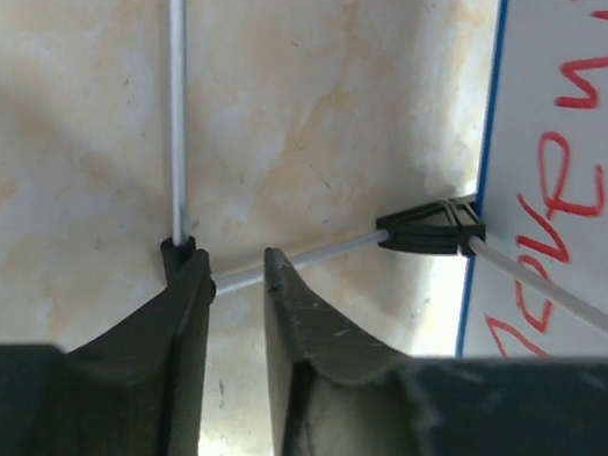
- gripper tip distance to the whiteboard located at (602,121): 12.1 centimetres.
